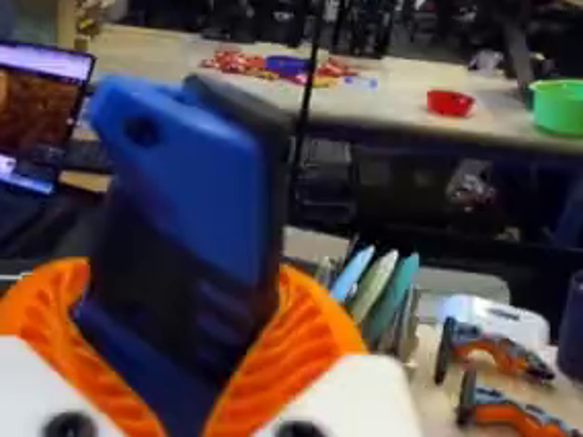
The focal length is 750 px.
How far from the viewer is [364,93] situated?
2.455m

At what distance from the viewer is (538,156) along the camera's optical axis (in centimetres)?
220.3

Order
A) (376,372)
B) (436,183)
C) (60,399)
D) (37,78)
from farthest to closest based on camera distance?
(436,183) > (37,78) > (376,372) > (60,399)

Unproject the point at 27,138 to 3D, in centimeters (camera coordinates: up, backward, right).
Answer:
(11.5, -102.6, -37.3)

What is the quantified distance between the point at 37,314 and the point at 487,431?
657mm

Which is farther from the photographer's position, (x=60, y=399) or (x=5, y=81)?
(x=5, y=81)

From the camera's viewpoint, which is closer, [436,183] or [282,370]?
[282,370]

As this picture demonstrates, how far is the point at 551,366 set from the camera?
2.862 feet

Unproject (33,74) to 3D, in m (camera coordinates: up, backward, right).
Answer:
(0.207, -1.040, -0.369)

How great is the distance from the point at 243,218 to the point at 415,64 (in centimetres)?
289.9

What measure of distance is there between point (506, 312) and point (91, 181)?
807 millimetres

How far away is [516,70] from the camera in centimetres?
270.0

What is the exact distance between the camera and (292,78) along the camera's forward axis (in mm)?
2571

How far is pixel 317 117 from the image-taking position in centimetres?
221.5

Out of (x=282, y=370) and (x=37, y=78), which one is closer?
(x=282, y=370)

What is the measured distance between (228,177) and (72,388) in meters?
0.054

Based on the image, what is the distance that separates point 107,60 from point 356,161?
940 mm

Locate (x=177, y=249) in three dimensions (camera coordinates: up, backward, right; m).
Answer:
(-0.007, -0.161, -0.025)

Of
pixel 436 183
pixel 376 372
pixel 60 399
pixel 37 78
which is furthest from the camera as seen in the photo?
pixel 436 183

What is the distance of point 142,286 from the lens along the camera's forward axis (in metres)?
0.163

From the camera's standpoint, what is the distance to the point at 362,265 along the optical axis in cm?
83.4

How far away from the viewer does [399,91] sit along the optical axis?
2541 mm

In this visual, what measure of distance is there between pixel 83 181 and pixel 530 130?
140.8 centimetres
